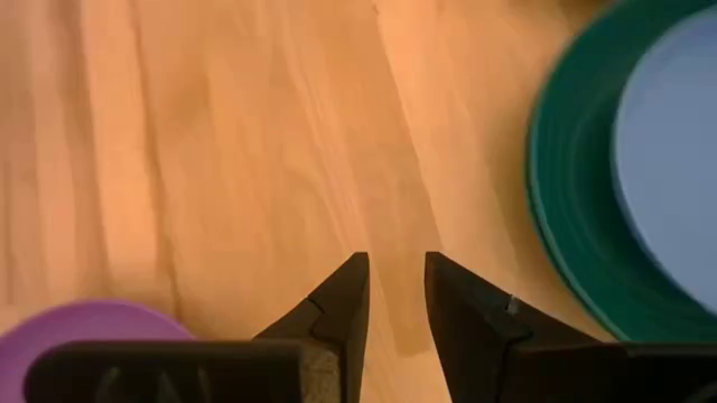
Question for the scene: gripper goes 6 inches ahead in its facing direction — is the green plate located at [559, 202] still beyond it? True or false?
False.

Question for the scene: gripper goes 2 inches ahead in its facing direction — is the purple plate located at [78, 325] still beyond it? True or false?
True.

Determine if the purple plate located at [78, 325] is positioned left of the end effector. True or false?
True.

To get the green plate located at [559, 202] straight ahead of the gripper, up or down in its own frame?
Down.

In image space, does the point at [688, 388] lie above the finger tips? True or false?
False.

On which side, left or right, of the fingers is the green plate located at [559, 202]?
Right.

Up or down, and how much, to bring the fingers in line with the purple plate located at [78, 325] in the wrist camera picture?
4.0 inches down.

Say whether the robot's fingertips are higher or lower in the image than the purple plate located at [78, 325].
Higher.

